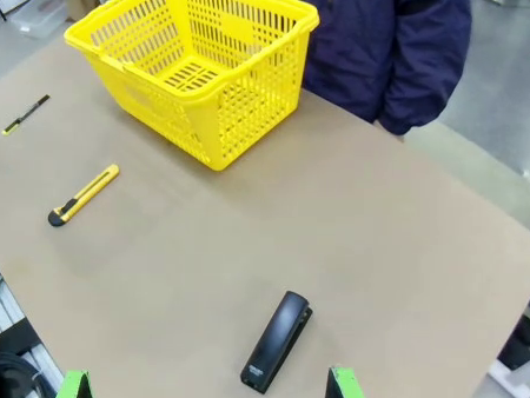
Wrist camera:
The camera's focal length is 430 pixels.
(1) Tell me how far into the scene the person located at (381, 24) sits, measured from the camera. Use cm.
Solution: 63.0 centimeters
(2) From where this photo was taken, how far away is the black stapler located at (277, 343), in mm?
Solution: 458 millimeters
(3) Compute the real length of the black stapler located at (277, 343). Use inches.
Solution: 4.5 inches
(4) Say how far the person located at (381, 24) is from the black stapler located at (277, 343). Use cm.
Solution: 57.0 centimeters
